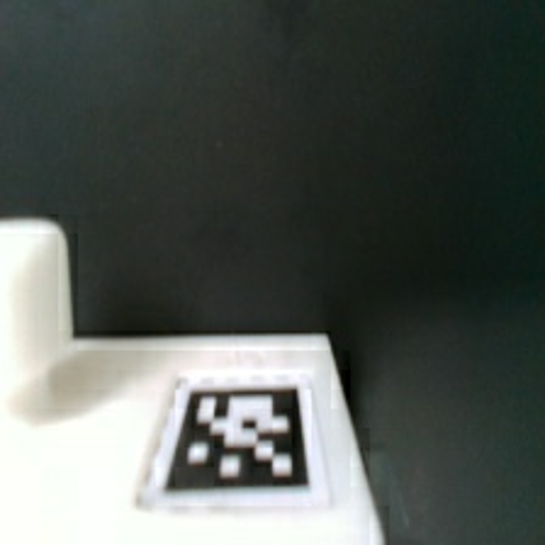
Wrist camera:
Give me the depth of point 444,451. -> around 9.5 cm
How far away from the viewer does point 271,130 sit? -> around 8.4 cm
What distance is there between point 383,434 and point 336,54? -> around 5.2 cm
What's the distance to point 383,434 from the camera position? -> around 9.4 cm
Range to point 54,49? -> around 8.1 cm
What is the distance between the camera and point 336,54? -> around 8.2 cm
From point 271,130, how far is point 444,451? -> around 6.1 cm
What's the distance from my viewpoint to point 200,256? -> around 8.7 cm
